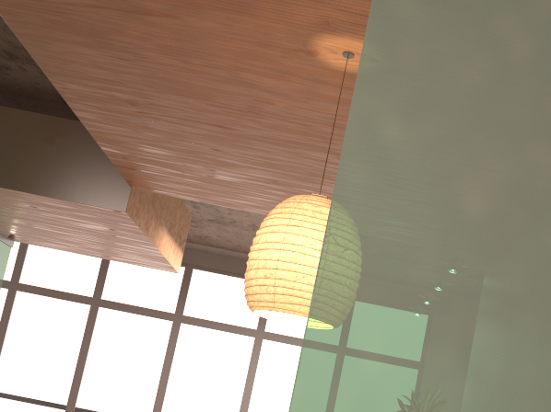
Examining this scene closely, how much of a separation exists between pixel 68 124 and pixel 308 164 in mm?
2216

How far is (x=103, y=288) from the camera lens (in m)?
10.1

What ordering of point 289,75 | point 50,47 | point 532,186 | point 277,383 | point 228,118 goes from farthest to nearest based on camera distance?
point 277,383
point 228,118
point 50,47
point 289,75
point 532,186

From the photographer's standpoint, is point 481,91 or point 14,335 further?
point 14,335

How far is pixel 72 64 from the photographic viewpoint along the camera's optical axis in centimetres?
390

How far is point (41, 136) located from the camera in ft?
19.5

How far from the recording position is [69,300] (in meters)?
10.1

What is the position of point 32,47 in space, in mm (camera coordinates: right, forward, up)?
(-1053, 3812, 679)

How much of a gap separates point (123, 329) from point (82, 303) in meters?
0.60

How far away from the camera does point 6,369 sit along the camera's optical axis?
9.93 metres

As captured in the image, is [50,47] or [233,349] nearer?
[50,47]

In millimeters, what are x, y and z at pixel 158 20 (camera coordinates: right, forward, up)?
(-438, 3276, 691)

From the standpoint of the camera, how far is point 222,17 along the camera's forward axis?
3.12 meters

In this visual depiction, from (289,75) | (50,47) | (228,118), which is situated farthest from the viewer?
(228,118)

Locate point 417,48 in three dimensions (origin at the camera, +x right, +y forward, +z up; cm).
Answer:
(3, 20, 4)

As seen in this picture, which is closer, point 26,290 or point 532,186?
point 532,186

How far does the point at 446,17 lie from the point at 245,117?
3.84m

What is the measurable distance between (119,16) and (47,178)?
9.12 ft

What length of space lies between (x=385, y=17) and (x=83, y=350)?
33.4ft

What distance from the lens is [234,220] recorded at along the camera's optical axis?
864 cm

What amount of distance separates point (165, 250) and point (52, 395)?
12.2 feet

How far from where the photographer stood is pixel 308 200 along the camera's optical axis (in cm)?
288

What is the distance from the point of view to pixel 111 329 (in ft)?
32.8
